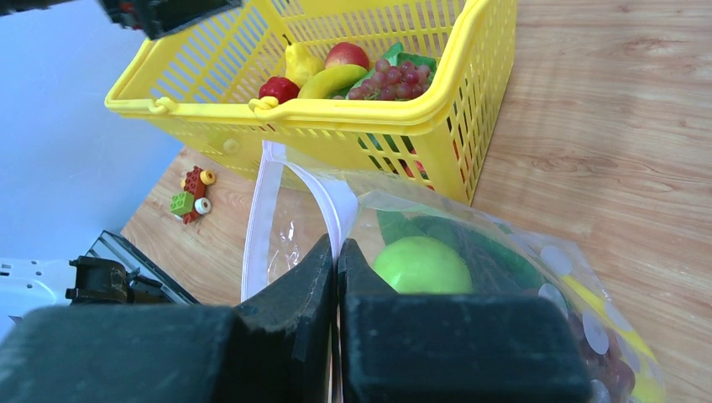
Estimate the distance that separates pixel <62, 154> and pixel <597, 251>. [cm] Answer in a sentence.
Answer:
Pixel <597, 251> lies at a distance from pixel <62, 154> of about 85.2 cm.
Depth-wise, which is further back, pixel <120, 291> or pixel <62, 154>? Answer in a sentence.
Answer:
In terms of distance to the camera, between pixel <120, 291> and pixel <62, 154> the larger belongs to pixel <62, 154>.
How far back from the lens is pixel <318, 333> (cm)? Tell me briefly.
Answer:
From the lens, pixel <318, 333> is about 8.2 cm away.
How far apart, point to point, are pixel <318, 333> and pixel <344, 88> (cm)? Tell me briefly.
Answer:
The distance separating pixel <318, 333> and pixel <344, 88> is roughly 47.2 cm.
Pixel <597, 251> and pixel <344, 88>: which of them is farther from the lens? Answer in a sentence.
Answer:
Comparing pixel <344, 88> and pixel <597, 251>, the more distant object is pixel <344, 88>.
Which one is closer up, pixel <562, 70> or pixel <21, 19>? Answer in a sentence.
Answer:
Pixel <562, 70> and pixel <21, 19> differ in depth, and the closer of them is pixel <562, 70>.
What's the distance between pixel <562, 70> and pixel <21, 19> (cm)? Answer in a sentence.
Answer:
A straight line from pixel <562, 70> to pixel <21, 19> would be 82.2 cm long.
